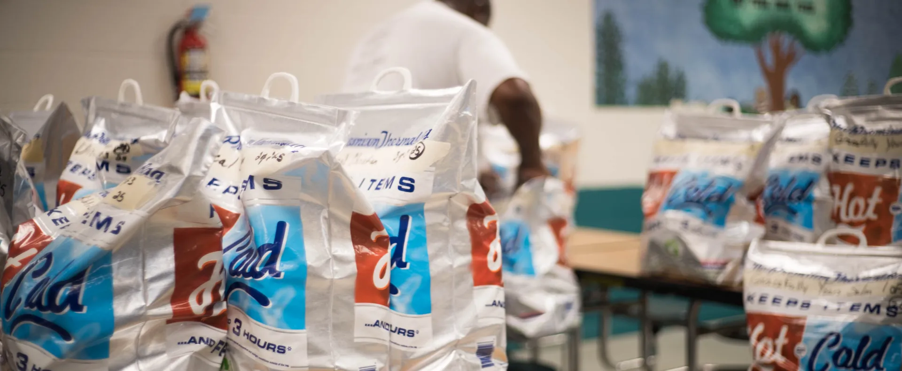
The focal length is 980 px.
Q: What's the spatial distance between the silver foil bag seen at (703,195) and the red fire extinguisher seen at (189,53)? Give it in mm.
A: Close to 1915 millimeters.
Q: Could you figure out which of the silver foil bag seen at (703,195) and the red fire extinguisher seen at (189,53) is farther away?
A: Probably the red fire extinguisher.
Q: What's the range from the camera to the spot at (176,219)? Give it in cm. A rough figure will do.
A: About 196 centimeters from the camera.
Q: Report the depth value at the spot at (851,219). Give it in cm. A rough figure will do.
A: Roughly 265 centimeters from the viewpoint.
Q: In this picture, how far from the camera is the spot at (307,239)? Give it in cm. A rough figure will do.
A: Estimated at 202 centimeters.
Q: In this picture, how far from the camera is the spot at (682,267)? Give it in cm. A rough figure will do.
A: Around 293 centimeters.
